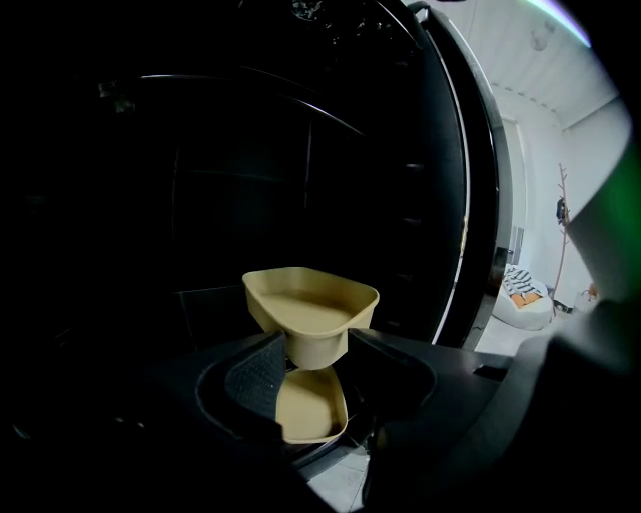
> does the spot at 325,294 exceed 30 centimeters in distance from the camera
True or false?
false
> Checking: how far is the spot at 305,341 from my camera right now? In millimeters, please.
97 millimeters, roughly.
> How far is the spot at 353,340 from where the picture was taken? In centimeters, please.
That's 9.0 centimeters.
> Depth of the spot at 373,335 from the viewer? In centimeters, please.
Its depth is about 8.0 centimeters.
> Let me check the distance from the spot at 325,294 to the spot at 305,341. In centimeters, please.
Roughly 8.0 centimeters in a straight line.
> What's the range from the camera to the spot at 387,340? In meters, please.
The spot at 387,340 sits about 0.070 meters away.
